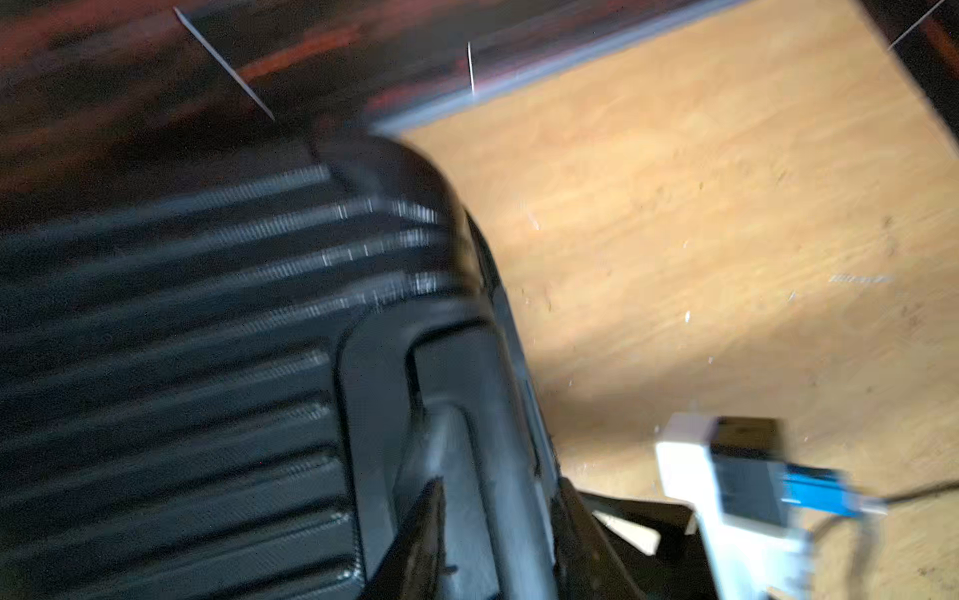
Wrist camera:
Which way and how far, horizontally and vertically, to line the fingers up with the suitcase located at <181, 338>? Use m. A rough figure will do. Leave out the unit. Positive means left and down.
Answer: [0.13, -0.01]
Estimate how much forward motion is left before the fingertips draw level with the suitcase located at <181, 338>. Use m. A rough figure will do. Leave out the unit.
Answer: 0.05
